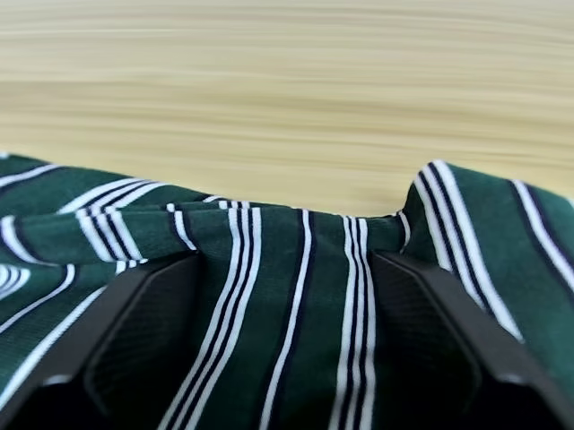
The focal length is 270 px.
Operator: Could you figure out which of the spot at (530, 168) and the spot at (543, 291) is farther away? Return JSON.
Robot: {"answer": "spot at (530, 168)"}
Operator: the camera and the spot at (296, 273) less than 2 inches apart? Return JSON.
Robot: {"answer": false}
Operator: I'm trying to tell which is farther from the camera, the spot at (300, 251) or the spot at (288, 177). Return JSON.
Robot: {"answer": "spot at (288, 177)"}
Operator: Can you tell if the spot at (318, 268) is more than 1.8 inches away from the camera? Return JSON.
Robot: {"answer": true}
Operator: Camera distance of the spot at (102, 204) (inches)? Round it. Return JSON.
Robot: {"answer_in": 4}
